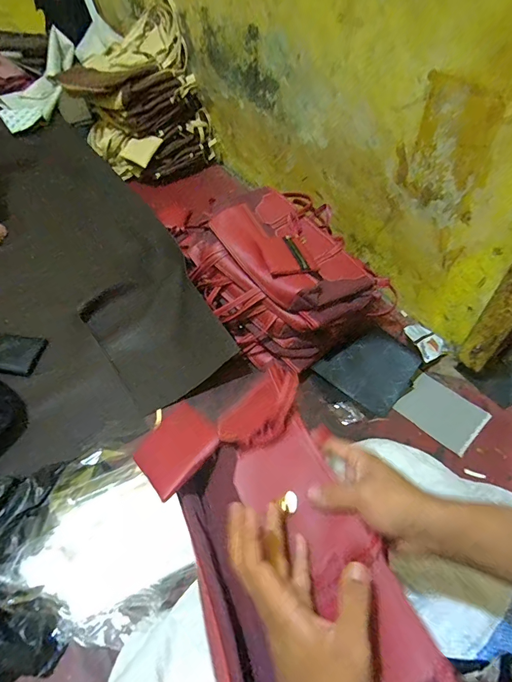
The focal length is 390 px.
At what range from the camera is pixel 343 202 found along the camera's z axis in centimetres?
112.1

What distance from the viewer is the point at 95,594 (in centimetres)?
63.7

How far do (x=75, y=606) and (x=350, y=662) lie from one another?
0.541 meters

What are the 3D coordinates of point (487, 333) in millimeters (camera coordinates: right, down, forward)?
(476, -15, 804)

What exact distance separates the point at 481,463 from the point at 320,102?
3.189ft

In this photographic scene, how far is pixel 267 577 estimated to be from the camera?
0.931ft

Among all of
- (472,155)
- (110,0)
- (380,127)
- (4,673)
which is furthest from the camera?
(110,0)

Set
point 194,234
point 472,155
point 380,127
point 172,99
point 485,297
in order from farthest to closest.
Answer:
point 172,99
point 194,234
point 380,127
point 485,297
point 472,155

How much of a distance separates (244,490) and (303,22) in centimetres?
109.2

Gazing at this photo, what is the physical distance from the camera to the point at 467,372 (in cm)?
92.5

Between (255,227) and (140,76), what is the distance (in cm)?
95.9

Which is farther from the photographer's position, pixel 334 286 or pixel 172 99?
pixel 172 99

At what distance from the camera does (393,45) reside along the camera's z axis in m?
0.769

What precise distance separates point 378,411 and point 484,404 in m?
0.239

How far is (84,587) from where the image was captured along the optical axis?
63.7 centimetres

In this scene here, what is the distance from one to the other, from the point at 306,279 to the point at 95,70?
131.8cm

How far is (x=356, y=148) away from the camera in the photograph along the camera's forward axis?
39.22 inches

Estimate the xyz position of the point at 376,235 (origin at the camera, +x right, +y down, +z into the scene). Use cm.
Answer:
(33.1, -29.0, 107.2)

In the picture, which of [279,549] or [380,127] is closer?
[279,549]

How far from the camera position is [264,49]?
1131 millimetres

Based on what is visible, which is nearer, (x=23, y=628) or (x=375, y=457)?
(x=375, y=457)

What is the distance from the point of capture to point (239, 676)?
331mm

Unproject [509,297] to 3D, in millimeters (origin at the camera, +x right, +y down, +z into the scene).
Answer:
(472, -81, 727)
